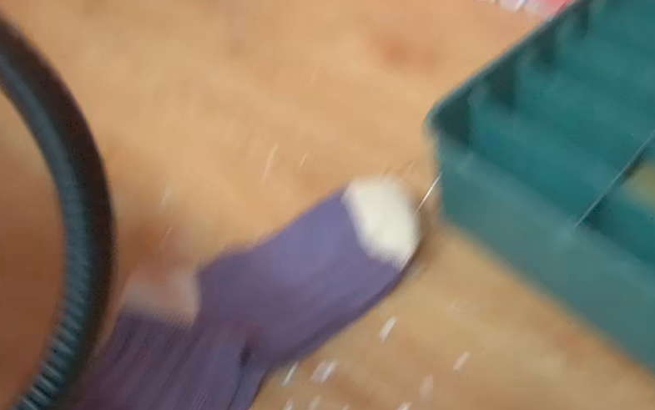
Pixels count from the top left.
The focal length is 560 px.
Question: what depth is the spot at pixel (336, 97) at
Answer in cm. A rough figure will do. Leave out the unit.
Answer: 51

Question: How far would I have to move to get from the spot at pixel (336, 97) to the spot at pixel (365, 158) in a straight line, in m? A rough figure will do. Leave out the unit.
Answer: 0.08

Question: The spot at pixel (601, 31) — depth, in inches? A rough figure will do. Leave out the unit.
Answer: 17

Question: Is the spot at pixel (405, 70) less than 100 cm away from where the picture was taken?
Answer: Yes.

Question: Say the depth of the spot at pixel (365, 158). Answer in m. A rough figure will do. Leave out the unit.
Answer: 0.46

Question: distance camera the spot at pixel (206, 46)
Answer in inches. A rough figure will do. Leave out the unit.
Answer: 23

